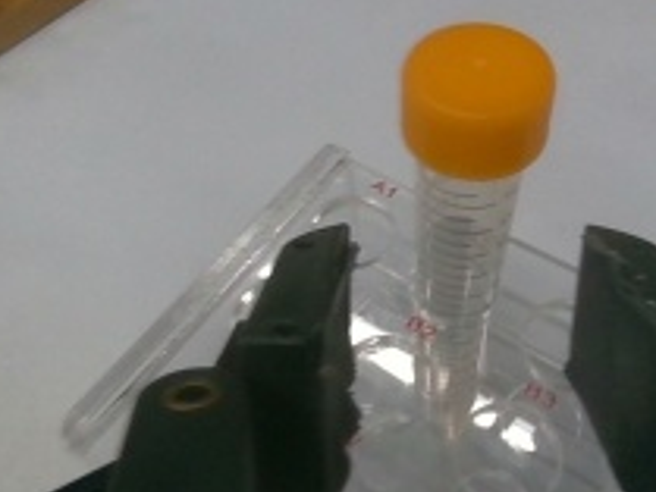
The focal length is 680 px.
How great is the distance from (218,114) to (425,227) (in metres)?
0.173

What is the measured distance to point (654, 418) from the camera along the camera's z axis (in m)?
0.074

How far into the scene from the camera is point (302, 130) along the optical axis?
0.839 ft

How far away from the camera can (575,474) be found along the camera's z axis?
0.168 meters

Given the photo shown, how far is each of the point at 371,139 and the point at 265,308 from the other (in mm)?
176

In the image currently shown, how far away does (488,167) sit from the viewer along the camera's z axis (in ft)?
0.292

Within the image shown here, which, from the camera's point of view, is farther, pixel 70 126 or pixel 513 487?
pixel 70 126

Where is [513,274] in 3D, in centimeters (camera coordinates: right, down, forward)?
(5.8, 0.9, 20.9)

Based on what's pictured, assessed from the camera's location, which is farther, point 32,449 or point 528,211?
point 528,211

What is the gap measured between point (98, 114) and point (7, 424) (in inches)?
4.90

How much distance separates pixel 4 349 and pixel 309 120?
12.7 centimetres

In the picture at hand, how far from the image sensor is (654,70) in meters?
0.255

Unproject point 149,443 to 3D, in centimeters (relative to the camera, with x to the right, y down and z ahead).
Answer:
(-1.6, 1.8, 6.4)

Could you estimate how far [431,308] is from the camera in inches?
4.93

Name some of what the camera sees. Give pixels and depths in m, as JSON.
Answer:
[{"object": "orange-capped tube", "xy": [466, 208], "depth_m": 0.099}]

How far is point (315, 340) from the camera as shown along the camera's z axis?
74 mm

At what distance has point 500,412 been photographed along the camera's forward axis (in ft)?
0.593

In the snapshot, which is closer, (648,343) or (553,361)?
(648,343)
